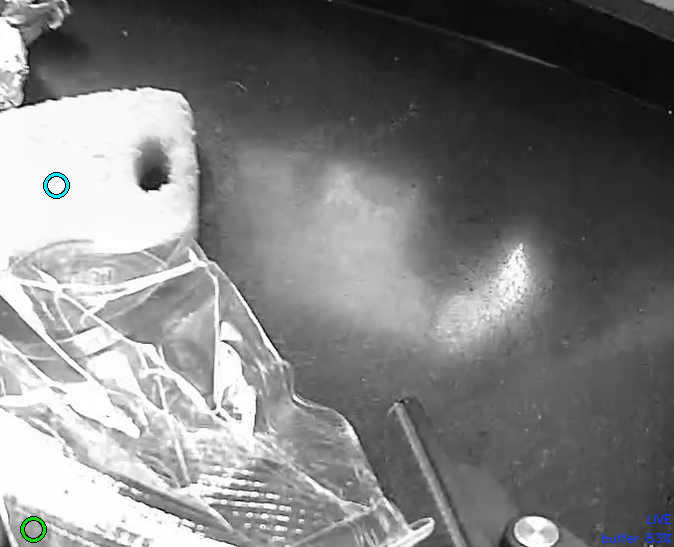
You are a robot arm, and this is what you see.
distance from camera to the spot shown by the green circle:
7 cm
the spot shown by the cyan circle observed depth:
19 cm
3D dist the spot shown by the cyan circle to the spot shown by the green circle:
14 cm
